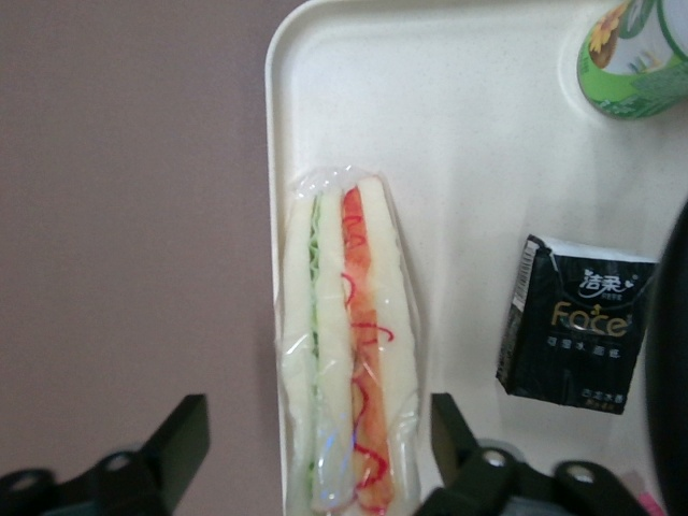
In this image, the black packet at pixel column 574, row 321 sits on the gripper's right.
The Euclidean distance from the gripper fingertips to the cream tray at pixel column 452, row 129 is 13.9 cm.
The side-to-side move that centers the gripper on the green-lidded cup at pixel column 635, row 47 is 11.5 cm to the right.
Straight-line range from the fingertips to the sandwich at pixel column 350, row 344: 2.4 cm.
